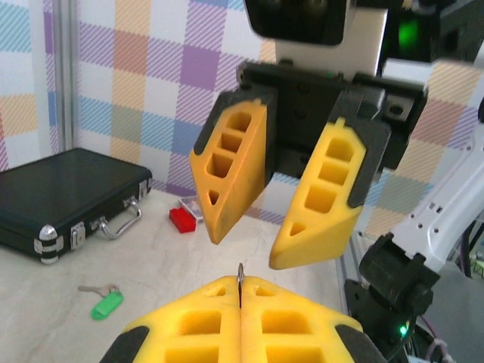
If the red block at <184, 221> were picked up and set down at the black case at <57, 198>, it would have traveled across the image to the left.
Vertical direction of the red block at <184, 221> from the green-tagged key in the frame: up
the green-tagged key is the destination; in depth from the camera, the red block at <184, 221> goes closer
